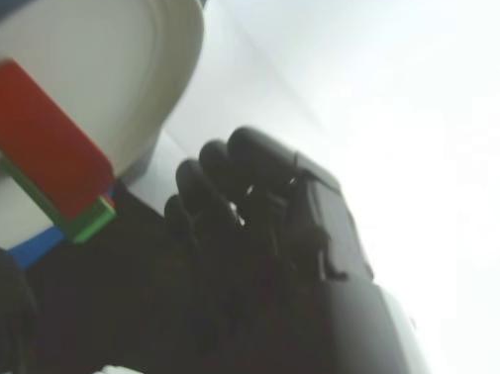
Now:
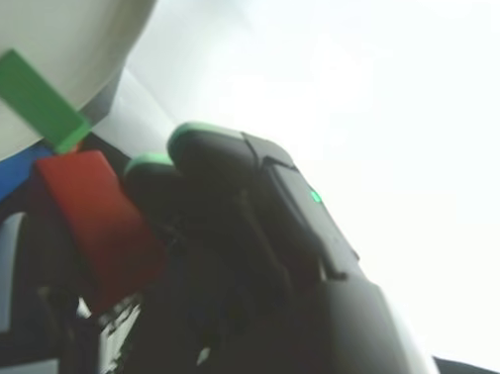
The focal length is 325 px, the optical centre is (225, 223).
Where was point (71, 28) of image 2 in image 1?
[101, 107]
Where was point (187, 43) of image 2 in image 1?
[226, 109]
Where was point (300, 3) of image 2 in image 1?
[353, 71]
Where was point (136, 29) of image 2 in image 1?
[170, 105]
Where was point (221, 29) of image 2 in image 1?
[262, 96]
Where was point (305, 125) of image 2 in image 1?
[355, 194]
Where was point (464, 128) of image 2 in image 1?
out of view
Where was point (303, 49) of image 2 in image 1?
[355, 118]
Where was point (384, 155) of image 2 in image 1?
[453, 232]
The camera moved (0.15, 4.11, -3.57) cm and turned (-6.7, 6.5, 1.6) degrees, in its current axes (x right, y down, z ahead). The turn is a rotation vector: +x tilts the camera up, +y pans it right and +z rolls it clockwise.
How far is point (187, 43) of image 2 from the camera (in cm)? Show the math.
Match in image 1: (226, 109)
Lens distortion: small
With the camera's turn undone = (226, 109) rotated by (6.7, -6.5, -1.6) degrees = (184, 64)
Parallax in y = 64 − 43 = 21 px
Pixels from centre = 64 − 223 = -159 px
Depth = (focal length × move down − pixels from centre × move ahead) ÷ parallax = (325 × 4.11 − (-159) × (-3.57)) ÷ 21 = (1335.75 − 567.63) ÷ 21 = 768.12 ÷ 21 = 36.6 cm
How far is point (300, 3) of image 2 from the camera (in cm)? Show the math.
Match in image 1: (353, 71)
Lens distortion: small
With the camera's turn undone = (353, 71) rotated by (6.7, -6.5, -1.6) degrees = (314, 26)
Parallax in y = 26 − 3 = 23 px
Pixels from centre = 26 − 223 = -197 px
Depth = (focal length × move down − pixels from centre × move ahead) ÷ parallax = (325 × 4.11 − (-197) × (-3.57)) ÷ 23 = (1335.75 − 703.29) ÷ 23 = 632.46 ÷ 23 = 27.5 cm
